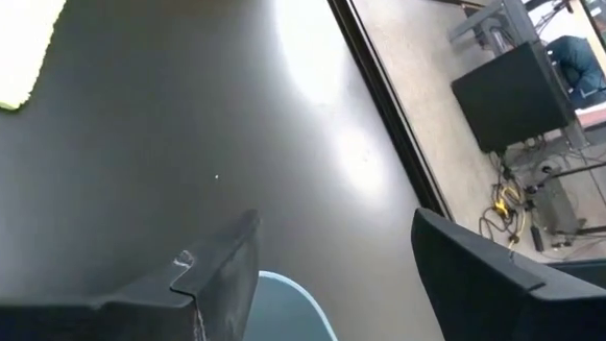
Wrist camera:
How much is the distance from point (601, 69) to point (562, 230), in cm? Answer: Estimated: 135.4 cm.
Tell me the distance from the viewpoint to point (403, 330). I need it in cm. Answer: The depth is 37.0 cm.
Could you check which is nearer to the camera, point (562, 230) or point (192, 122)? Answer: Point (192, 122) sits closer.
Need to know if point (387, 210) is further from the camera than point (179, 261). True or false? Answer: true
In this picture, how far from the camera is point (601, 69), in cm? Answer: Estimated at 221.7 cm.
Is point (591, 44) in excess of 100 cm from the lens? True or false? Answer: true
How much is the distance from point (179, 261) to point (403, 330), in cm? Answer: Around 36.6 cm, point to point.
